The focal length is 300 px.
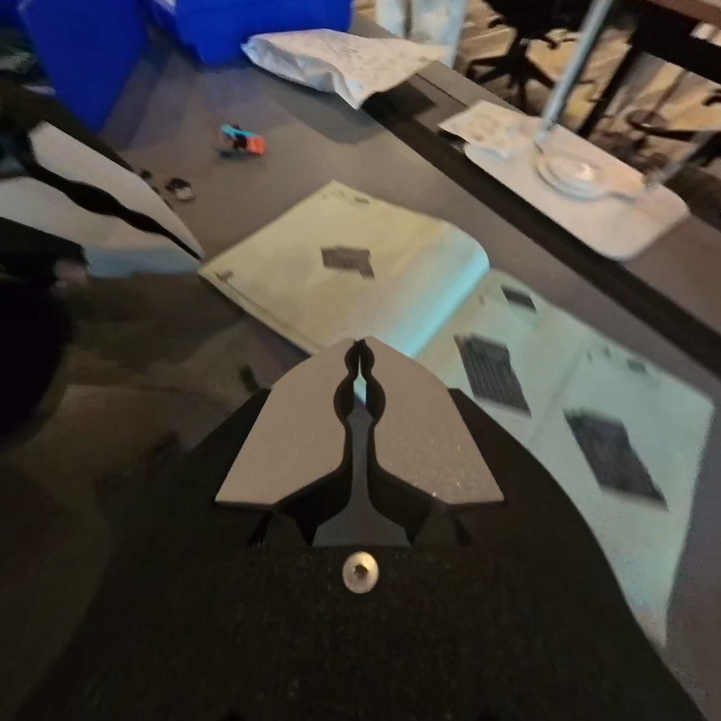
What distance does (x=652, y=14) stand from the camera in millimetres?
1012

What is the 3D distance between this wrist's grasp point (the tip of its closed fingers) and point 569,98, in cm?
263.1

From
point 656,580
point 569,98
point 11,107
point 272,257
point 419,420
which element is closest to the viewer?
point 419,420

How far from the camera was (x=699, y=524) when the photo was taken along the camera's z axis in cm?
19.1

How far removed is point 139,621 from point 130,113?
519 millimetres

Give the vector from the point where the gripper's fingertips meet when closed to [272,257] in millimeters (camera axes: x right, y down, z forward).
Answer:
(-78, -83, 124)

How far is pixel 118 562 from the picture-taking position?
54 millimetres

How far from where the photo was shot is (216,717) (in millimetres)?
36

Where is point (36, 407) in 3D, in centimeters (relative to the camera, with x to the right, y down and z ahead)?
(-21.4, 3.1, 19.9)

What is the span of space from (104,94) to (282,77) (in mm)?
213

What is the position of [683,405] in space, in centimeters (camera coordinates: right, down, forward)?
(24.3, 3.4, 22.8)

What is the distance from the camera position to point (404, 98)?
0.420 m

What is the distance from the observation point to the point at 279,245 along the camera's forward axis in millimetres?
276

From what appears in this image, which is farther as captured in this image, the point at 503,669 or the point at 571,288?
the point at 571,288

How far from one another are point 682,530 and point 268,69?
64.0 cm

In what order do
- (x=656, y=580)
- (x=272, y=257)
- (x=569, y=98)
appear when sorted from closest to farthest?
(x=656, y=580) < (x=272, y=257) < (x=569, y=98)

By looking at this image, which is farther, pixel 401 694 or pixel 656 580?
pixel 656 580

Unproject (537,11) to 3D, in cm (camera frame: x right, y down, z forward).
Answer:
(82.5, -162.6, 140.9)

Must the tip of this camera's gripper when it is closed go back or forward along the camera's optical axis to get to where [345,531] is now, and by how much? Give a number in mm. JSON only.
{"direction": "forward", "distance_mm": 34}

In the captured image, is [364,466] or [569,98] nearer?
[364,466]

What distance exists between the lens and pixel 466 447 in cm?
7.6

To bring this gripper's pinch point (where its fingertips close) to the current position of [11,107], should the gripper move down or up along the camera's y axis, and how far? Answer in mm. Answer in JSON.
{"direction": "up", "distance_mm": 120}

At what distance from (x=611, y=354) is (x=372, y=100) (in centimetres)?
43.0

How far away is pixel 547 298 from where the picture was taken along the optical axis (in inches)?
10.64

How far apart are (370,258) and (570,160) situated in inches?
11.80

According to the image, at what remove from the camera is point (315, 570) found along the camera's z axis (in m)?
0.050

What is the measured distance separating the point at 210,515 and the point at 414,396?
2.37 inches
